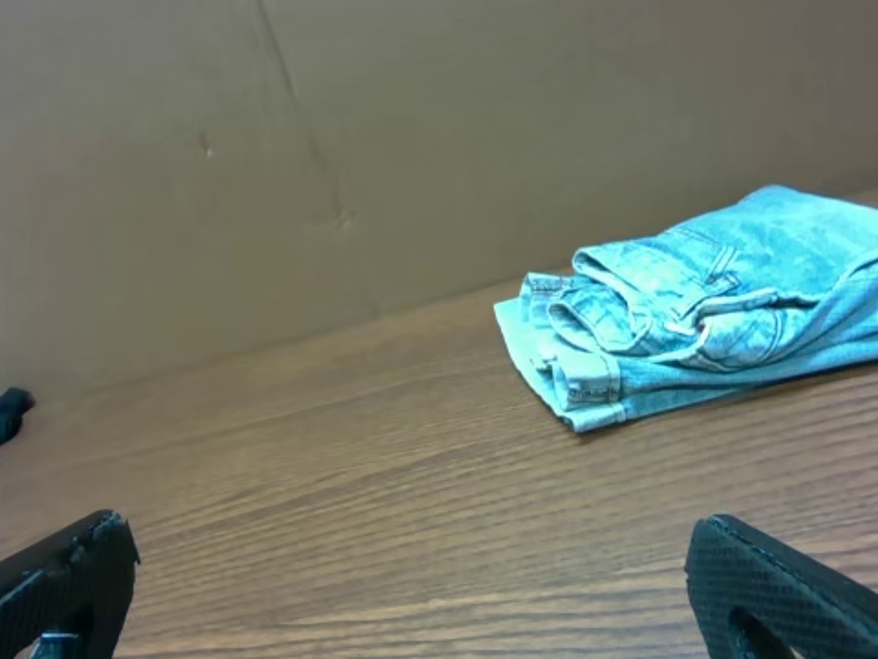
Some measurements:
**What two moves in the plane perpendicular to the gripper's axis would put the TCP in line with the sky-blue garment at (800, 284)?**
25.9 centimeters right / 6.6 centimeters down.

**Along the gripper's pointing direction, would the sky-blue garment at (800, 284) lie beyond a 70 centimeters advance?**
No.

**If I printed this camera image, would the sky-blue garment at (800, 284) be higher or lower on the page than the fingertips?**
Higher.

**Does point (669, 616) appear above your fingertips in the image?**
No.

